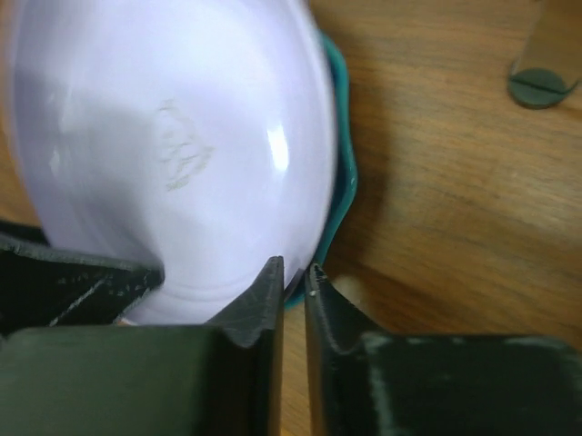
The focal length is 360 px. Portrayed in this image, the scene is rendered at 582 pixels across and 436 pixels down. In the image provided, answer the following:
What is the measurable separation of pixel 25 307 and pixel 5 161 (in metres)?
0.213

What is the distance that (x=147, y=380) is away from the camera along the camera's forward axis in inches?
1.23

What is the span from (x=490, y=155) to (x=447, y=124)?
0.072ft

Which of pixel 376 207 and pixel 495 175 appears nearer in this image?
pixel 495 175

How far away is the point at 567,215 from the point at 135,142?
213mm

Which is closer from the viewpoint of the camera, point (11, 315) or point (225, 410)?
point (225, 410)

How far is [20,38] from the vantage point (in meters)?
0.186

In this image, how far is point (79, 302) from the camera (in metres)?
0.168

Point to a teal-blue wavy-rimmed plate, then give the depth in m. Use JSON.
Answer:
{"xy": [341, 182], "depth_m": 0.162}

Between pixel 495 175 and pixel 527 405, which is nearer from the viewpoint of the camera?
pixel 527 405

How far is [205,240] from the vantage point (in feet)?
0.634

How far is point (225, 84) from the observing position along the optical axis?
173mm

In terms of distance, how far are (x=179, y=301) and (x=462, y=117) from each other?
0.173m

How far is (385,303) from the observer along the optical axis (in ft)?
0.554

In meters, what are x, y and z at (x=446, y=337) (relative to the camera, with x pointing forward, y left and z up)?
(0.034, -0.014, -0.011)

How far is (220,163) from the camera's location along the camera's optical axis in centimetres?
18.0

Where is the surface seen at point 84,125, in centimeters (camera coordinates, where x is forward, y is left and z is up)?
(21.1, 12.8, 5.8)

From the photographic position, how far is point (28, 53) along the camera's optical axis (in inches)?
7.44

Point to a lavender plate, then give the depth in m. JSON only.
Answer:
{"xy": [173, 137], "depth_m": 0.190}
